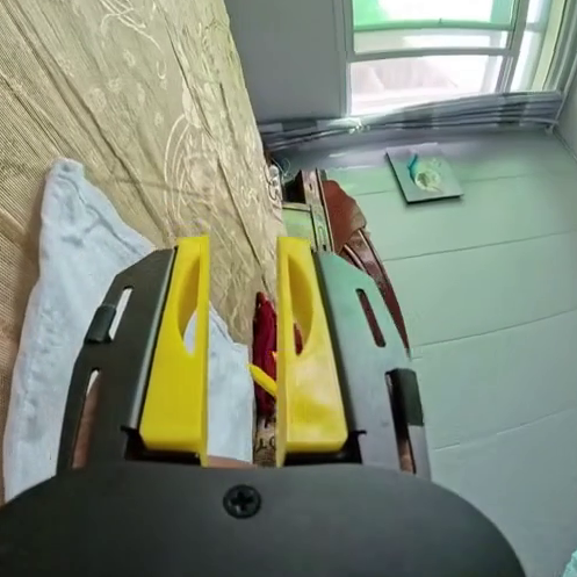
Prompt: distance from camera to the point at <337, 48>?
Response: Roughly 165.9 cm.

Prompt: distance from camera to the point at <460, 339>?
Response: Roughly 162.9 cm.

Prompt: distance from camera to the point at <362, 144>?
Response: Roughly 224.1 cm.

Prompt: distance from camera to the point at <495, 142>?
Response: Roughly 220.4 cm.

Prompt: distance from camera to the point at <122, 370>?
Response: Roughly 7.1 cm.

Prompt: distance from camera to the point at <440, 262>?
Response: Roughly 183.5 cm.

